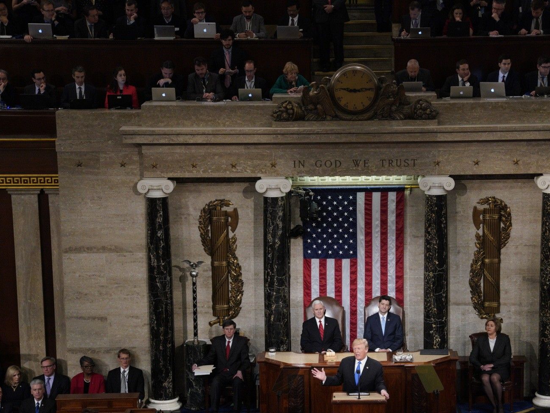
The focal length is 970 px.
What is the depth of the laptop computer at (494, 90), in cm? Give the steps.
Endpoints: (480, 90), (505, 89)
Physical span: about 38.0 cm
Apparent span = sqrt((505 - 480)^2 + (90 - 89)^2) = 25 px
Depth = focal length * physical span / apparent span = 970 * 38.0 / 25 = 1474.4 cm
